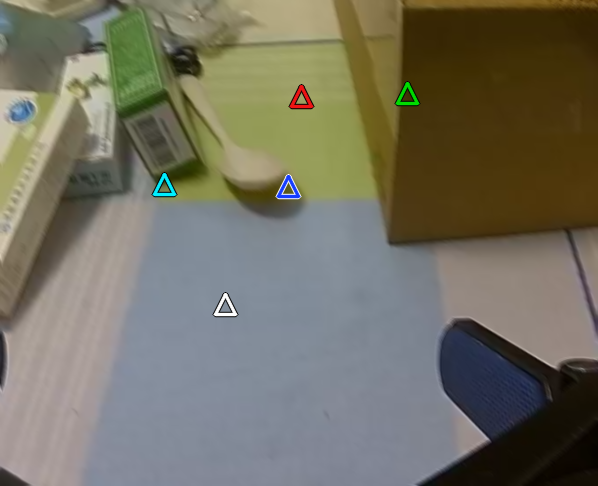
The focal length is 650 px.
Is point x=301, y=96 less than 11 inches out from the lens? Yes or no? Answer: No.
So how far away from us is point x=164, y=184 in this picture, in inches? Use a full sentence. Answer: Point x=164, y=184 lies at roughly 15 inches from the camera.
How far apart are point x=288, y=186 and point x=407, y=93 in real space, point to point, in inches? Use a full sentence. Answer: The actual distance between point x=288, y=186 and point x=407, y=93 is close to 5 inches.
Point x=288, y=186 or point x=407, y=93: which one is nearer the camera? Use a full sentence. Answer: In the depth comparison of point x=288, y=186 and point x=407, y=93, the closer one is point x=407, y=93.
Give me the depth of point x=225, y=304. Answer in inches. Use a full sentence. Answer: In camera coordinates, point x=225, y=304 has a depth of 12 inches.
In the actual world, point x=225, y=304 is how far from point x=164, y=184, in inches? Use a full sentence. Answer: The distance from point x=225, y=304 to point x=164, y=184 is 4 inches.
